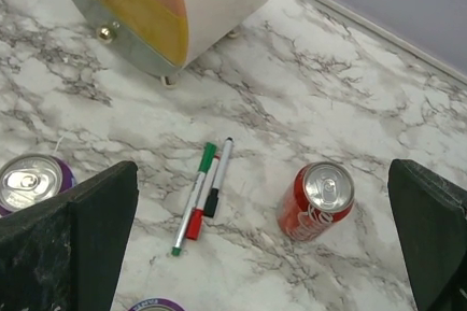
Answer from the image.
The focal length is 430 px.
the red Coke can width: 0.058 m
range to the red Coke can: 0.415 m
